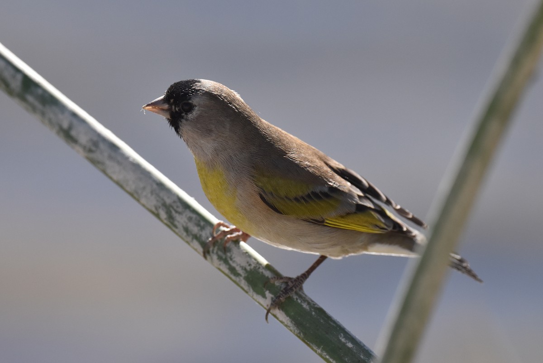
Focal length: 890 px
(1) What's the actual width across the perching bird?
Solution: 0.034 metres
(2) The perching bird length?
Solution: 0.112 metres
(3) Depth of the perching bird from the viewer?
Solution: 0.266 metres
